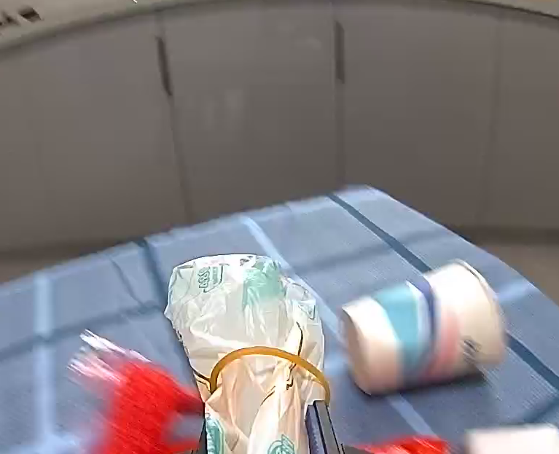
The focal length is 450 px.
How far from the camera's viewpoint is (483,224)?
1.272 m

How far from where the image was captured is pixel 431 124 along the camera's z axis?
113.7cm

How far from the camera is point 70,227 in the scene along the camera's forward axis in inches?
51.37

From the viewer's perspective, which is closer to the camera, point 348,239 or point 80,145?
point 348,239

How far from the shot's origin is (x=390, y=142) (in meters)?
1.166

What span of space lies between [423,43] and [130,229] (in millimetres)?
974

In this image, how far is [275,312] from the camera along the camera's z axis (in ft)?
0.453

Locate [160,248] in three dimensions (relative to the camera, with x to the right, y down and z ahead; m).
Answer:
(-0.112, 0.018, 0.416)

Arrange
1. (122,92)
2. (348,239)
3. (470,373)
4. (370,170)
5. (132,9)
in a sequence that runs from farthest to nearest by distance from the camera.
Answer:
(370,170) → (122,92) → (132,9) → (348,239) → (470,373)

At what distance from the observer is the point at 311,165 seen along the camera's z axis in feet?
3.956

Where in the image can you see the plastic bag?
(266,410)

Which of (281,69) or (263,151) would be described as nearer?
(281,69)

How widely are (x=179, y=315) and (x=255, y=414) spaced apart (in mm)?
47

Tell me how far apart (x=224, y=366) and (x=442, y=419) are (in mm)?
181

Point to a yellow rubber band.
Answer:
[264, 351]

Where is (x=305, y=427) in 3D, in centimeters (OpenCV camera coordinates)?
(0.7, 5.3, 11.1)

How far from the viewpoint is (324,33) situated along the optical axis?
1.036 metres

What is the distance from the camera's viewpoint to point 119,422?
189 mm

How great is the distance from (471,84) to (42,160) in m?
1.210
